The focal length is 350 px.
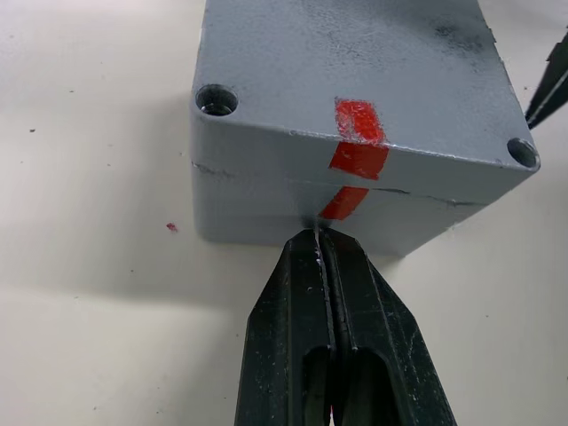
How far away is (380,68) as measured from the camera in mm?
80

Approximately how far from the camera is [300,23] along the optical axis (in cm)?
8.2

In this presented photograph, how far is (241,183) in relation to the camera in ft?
0.26

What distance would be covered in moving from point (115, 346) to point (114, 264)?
0.02m

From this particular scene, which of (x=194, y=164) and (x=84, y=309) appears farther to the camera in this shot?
(x=84, y=309)

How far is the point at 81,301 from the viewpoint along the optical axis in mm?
103

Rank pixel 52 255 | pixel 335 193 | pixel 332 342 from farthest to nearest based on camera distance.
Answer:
pixel 52 255 > pixel 335 193 > pixel 332 342

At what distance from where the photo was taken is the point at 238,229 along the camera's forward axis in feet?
0.35

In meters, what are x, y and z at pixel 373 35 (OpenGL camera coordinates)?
(0.022, 0.044, -0.086)

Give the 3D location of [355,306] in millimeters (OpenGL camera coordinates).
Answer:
(13, -17, -64)

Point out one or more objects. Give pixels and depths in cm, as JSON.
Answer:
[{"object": "thin flat grey lid", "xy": [355, 72], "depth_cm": 7.8}]

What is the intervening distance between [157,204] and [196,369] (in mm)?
55

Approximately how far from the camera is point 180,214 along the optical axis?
0.12 meters

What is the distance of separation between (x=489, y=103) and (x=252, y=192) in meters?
0.06

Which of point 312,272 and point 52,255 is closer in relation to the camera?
point 312,272

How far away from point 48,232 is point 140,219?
28 millimetres

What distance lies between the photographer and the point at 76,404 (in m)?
0.09

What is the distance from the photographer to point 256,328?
6.3cm
